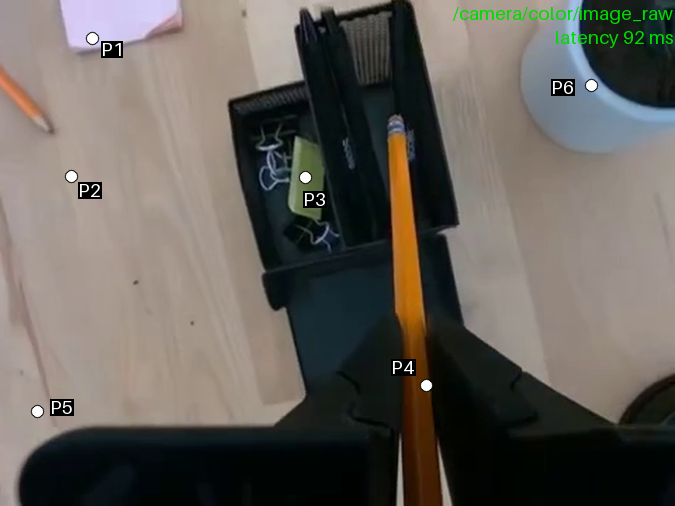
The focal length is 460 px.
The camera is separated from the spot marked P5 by 31.8 cm.
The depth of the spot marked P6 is 21.9 cm.
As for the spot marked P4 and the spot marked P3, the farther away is the spot marked P3.
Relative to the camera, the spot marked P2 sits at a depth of 31.4 cm.
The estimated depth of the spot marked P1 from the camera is 31.0 cm.
